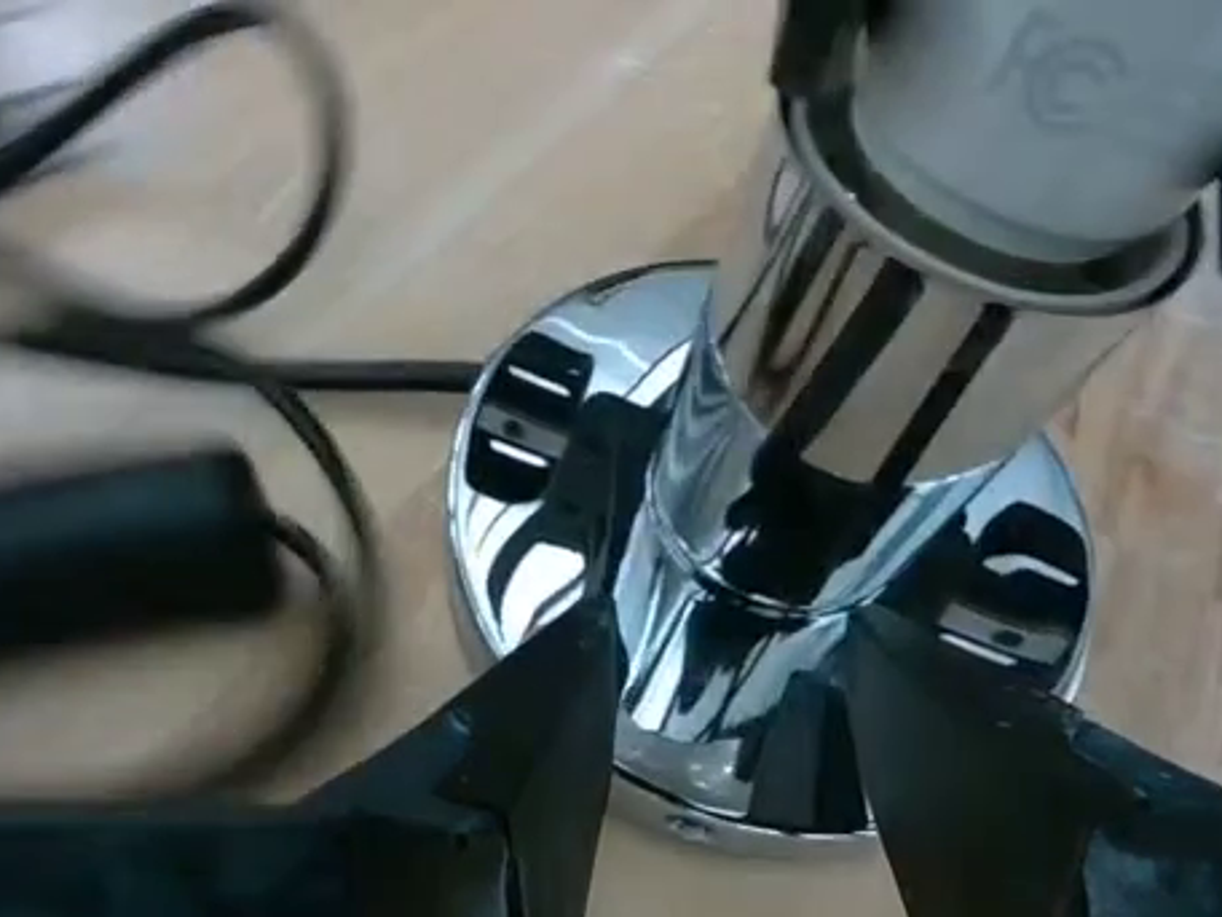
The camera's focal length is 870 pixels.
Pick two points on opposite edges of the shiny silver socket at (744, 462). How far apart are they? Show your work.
True span ≈ 9.8 cm
Edges: (485, 375), (1089, 580)
Span in pixels = sqrt((1089 - 485)^2 + (580 - 375)^2) = 638 px
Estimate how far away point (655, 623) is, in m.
0.118
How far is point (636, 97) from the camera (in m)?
0.205
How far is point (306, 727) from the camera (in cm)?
11.9
